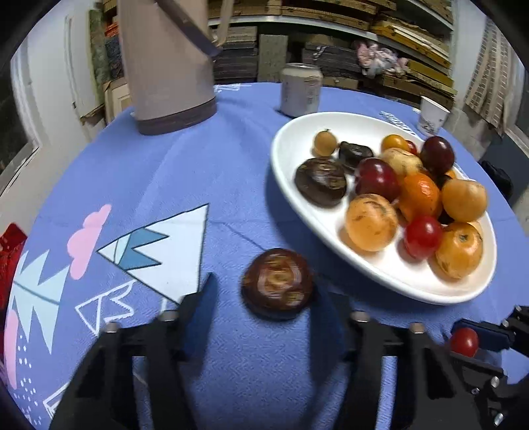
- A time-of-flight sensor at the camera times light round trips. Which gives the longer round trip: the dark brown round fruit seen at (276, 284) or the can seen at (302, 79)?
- The can
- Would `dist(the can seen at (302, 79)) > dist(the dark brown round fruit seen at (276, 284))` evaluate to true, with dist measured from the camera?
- Yes
